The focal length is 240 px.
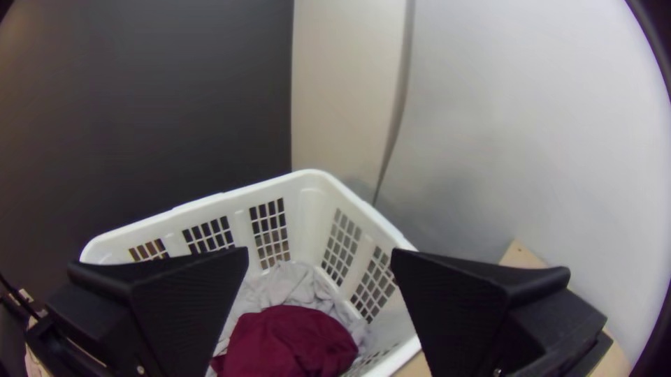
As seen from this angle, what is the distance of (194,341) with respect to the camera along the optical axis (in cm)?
6.0

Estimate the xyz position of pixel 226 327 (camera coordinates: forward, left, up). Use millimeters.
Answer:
(450, 205, -301)

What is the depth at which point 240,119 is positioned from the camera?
0.89 metres

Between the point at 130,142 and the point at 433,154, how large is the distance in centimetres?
93.3

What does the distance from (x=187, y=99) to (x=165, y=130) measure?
0.451 ft

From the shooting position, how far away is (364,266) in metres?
0.46

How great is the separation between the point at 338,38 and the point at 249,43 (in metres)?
0.34

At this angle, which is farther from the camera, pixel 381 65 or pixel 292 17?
pixel 292 17

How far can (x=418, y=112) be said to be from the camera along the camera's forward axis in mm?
518

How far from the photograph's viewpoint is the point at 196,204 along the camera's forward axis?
0.41m

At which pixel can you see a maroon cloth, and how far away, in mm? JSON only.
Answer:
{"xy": [286, 343], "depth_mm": 377}

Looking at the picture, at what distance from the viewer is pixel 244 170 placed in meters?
1.04

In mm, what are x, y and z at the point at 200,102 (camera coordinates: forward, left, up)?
(750, 423, 327)

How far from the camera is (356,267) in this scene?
48.1 centimetres

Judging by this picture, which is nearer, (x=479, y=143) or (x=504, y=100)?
(x=504, y=100)

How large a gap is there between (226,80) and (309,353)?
2.859 ft

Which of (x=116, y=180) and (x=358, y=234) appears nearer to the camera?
(x=358, y=234)

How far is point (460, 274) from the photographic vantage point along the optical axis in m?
0.06

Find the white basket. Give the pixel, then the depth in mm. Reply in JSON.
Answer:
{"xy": [231, 198], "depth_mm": 444}
